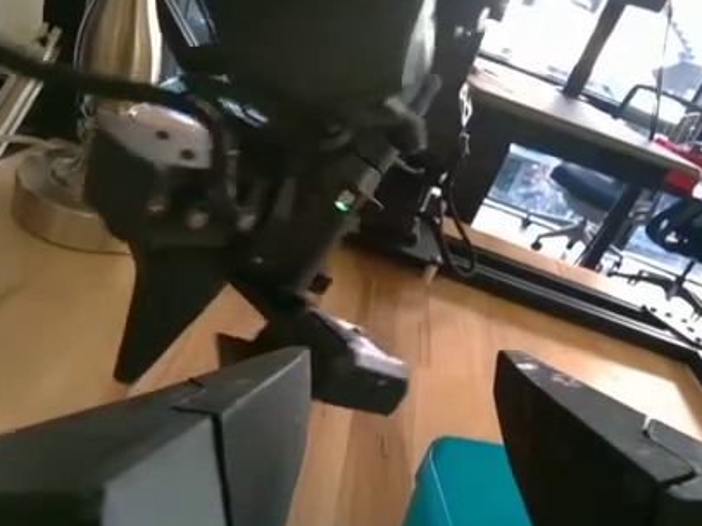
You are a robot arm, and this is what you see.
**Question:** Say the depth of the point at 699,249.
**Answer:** 272.6 cm

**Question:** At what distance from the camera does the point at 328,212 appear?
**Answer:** 23.8 cm

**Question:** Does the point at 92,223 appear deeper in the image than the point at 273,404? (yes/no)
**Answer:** yes

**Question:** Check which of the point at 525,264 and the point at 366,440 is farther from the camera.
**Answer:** the point at 525,264

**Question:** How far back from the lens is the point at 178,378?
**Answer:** 34.4 cm

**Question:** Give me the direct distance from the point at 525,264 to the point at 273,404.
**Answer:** 60.2 cm

